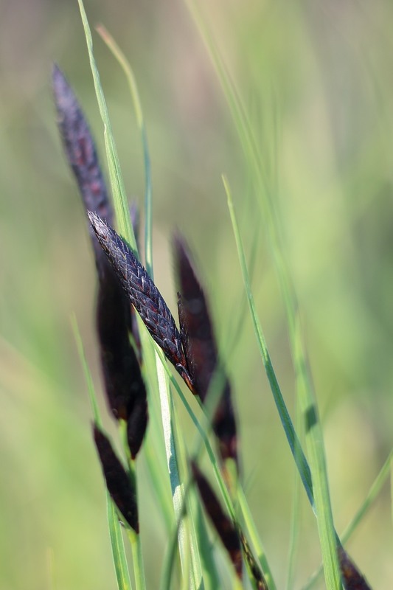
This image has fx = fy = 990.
I'm about to grab the black seed head located at x=117, y=480. How wide is it in centimeters?
=> 0.3cm
I'm curious how long the black seed head located at x=117, y=480 is. [centimeters]
=> 1.5cm
How far from the camera would you say the black seed head located at x=117, y=480 is in centimeters?
=> 12.9cm
